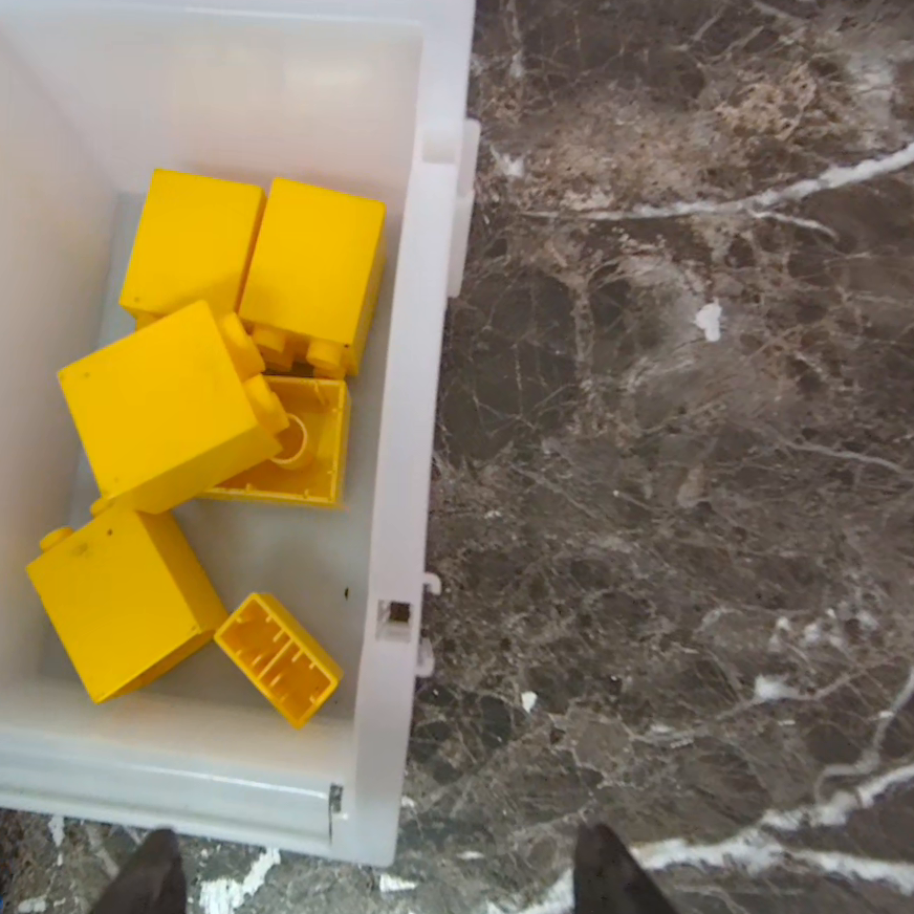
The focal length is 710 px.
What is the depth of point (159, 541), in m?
0.186
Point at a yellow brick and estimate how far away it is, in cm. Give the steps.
Location: (132, 602)
Edge pixels: (91, 522), (165, 671)
Apparent size = √((165 - 91)² + (671 - 522)²) = 166 px
True size ≈ 4.0 cm
Depth = focal length × true size / apparent size = 710 × 4.0 / 166 = 17.1 cm
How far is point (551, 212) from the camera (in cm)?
22.3
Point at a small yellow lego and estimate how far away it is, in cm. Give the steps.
Location: (258, 636)
Edge pixels: (235, 610), (323, 703)
Apparent size = √((323 - 235)² + (703 - 610)²) = 128 px
True size ≈ 3.2 cm
Depth = focal length × true size / apparent size = 710 × 3.2 / 128 = 17.8 cm
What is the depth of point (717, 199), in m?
0.219
